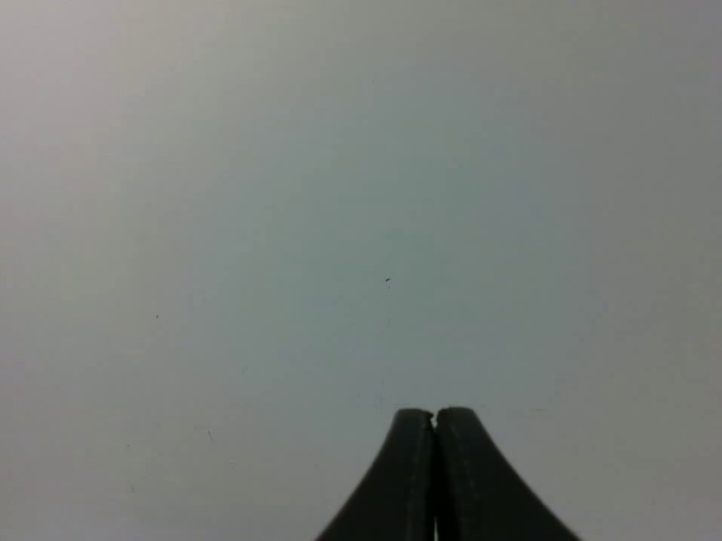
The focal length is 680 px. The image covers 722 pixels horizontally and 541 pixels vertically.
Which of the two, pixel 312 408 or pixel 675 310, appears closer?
pixel 675 310

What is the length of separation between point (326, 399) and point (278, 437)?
70mm

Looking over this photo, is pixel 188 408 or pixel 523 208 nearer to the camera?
pixel 523 208

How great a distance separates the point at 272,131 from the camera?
2.258ft

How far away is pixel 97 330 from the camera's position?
777mm

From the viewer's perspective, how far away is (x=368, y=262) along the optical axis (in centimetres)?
66.1

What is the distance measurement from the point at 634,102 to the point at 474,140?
141 millimetres

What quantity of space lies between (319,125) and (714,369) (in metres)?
0.42

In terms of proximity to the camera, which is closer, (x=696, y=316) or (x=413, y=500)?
(x=413, y=500)

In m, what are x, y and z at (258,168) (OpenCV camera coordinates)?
(-0.102, -0.102, 0.696)

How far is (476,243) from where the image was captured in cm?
62.4

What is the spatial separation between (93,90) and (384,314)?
1.299 ft

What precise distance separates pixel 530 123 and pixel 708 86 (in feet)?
0.48

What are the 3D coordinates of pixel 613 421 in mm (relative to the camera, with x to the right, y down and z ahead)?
(223, 133, 587)

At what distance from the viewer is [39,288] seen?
79.9 cm

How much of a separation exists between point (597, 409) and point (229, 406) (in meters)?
0.37

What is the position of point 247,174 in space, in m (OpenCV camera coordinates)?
(-0.114, -0.097, 0.701)

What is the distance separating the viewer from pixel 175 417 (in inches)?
29.56

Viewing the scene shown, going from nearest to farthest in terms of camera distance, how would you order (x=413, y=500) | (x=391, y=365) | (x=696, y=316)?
(x=413, y=500), (x=696, y=316), (x=391, y=365)

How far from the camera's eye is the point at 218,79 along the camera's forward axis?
70.5cm

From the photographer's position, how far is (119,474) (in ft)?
2.57

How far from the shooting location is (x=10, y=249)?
31.83 inches

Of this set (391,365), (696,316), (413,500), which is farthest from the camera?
(391,365)
